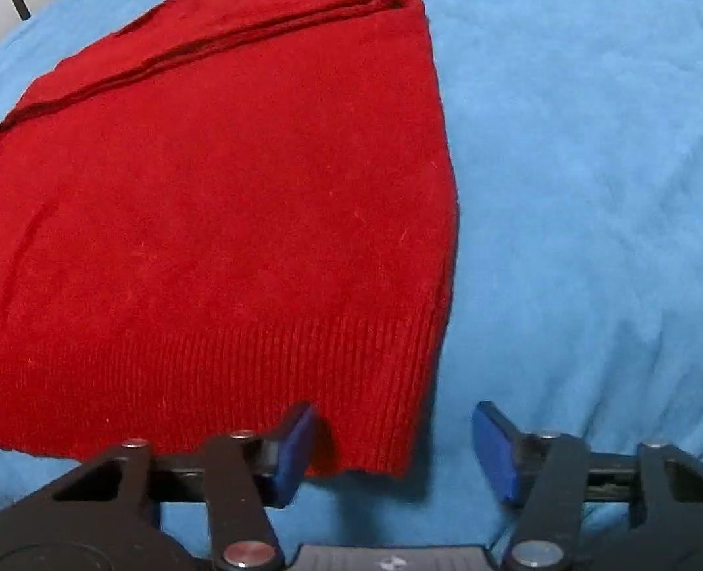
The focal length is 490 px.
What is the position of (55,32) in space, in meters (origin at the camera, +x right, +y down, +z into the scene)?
(-0.491, -0.415, 0.617)

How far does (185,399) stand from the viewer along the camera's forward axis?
0.155 metres

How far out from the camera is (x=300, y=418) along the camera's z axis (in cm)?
11.3

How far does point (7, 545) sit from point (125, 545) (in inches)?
0.77

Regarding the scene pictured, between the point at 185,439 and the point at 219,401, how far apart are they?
1.9cm

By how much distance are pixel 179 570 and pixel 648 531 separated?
0.066 m

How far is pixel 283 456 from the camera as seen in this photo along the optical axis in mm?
97

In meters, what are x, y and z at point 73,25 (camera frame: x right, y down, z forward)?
(-0.441, -0.407, 0.598)

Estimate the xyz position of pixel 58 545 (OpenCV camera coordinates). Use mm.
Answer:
(-43, 36, 54)

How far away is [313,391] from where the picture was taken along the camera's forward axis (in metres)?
0.147

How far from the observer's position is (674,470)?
0.074 meters

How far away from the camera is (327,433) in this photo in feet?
0.473

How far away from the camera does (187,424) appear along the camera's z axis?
154 mm

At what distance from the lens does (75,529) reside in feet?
0.190

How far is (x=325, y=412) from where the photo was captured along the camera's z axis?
0.145 meters
